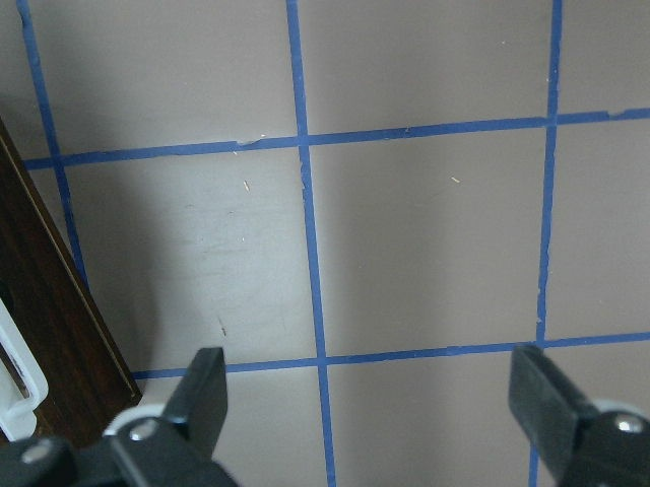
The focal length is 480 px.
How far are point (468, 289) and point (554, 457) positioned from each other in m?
0.396

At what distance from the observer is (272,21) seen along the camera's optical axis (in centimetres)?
42.4

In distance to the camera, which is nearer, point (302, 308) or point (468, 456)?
point (302, 308)

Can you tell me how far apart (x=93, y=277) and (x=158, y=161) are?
5.56 inches

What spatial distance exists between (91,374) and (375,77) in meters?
0.388

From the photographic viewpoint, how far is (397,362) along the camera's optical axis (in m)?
0.521

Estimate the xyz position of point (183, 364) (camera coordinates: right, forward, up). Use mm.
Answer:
(-163, 517, -134)

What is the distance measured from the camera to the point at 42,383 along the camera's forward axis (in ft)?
1.132

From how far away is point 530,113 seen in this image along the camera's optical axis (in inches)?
17.66

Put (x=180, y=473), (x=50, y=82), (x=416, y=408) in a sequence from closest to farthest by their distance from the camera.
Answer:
1. (x=180, y=473)
2. (x=50, y=82)
3. (x=416, y=408)

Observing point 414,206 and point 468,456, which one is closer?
point 414,206

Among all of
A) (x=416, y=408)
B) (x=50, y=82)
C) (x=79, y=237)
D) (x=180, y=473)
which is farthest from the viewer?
(x=416, y=408)

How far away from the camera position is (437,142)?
45.5 cm

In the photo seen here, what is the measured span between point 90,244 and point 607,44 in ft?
1.736

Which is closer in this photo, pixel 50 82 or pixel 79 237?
pixel 50 82

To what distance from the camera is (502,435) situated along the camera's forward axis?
1.802ft

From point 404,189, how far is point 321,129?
10.0 cm

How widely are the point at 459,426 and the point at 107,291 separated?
0.415m

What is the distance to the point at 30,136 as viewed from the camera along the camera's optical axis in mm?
448

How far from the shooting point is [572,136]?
0.455m

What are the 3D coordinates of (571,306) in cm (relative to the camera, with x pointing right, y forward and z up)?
(25.3, 50.5, -6.9)

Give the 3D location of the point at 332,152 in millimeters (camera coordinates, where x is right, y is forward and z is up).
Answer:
(-1, 457, 86)

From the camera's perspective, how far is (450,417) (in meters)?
0.542
